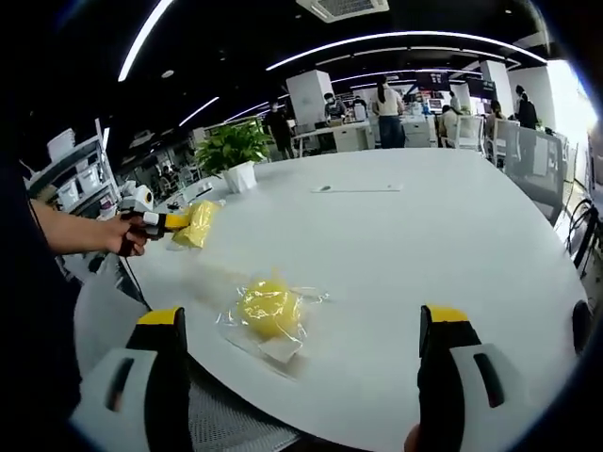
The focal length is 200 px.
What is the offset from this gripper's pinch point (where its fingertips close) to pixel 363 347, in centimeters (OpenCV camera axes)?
(5.8, 8.9, 6.2)

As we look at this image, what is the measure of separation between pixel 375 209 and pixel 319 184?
306mm

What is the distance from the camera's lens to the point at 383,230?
0.38m

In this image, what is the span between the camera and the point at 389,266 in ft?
0.95

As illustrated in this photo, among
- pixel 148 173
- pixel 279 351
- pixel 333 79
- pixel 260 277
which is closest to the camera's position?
pixel 279 351

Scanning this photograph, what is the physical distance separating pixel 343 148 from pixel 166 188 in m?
5.17

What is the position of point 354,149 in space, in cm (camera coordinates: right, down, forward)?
(85.6, -121.4, 306.6)

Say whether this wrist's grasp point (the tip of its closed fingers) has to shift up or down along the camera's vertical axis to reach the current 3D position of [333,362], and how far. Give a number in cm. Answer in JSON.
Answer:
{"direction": "down", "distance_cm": 10.3}

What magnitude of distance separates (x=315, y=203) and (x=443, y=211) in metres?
0.35

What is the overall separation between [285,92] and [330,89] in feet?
4.31

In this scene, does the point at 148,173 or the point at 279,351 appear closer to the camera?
the point at 279,351

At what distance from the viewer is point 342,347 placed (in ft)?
0.65

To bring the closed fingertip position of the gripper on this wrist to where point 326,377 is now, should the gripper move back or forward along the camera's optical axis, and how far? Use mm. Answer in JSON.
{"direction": "forward", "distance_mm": 39}

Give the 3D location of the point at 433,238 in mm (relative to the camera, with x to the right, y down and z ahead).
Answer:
(243, 31, 311)

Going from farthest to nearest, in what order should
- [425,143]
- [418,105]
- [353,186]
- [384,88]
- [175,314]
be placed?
[418,105] → [425,143] → [384,88] → [353,186] → [175,314]

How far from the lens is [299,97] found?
4.88 m

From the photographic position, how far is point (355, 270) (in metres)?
0.30

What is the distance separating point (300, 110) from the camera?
5075 millimetres

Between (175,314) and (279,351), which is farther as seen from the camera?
(279,351)

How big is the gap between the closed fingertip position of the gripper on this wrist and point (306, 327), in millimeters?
137

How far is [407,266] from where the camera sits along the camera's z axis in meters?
0.28

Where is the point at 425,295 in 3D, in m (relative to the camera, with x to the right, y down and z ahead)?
(0.167, 0.100, 0.221)

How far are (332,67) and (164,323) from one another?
20.790 feet

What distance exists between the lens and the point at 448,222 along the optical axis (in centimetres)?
33.6

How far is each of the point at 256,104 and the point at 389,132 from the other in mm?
4514

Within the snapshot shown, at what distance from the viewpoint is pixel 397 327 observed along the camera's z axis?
197mm
